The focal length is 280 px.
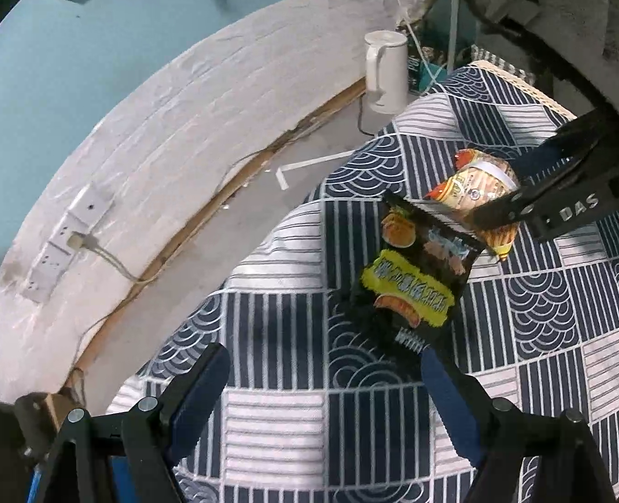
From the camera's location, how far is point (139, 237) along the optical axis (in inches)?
24.43

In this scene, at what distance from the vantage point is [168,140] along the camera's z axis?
1.764ft

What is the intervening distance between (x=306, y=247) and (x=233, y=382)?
4.44 inches

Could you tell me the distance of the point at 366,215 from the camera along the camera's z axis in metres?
0.218

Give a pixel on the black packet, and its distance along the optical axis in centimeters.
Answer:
(417, 281), 17.0 centimeters

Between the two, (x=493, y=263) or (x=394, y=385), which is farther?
(x=493, y=263)

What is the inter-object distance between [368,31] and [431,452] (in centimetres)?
101.0

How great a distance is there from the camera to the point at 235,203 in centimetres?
74.7

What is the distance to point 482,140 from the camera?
242mm

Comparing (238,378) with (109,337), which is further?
(109,337)

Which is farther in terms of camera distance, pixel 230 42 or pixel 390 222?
pixel 230 42

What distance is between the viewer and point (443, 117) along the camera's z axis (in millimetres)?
250

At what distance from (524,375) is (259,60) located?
74.2 centimetres

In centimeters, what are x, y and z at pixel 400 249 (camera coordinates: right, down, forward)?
(5.7, -0.1, 17.2)

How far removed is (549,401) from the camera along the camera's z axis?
131mm

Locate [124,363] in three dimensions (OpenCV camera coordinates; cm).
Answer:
(-52.5, 30.0, 62.0)

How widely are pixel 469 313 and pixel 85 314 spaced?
2.792 feet

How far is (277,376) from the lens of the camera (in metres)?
0.178
